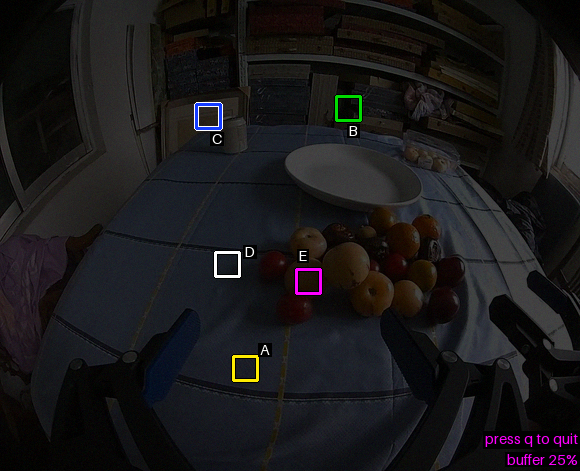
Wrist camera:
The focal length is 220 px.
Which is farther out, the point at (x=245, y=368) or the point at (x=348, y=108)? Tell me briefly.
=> The point at (x=348, y=108) is further.
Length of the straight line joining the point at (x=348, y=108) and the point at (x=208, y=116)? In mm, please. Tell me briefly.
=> Around 918 mm, point to point.
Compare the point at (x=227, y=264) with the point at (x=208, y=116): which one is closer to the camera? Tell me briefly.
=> Looks like the point at (x=227, y=264).
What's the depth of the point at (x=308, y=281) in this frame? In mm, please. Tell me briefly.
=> 211 mm, roughly.
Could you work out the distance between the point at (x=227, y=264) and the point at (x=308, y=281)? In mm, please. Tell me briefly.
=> Approximately 102 mm.
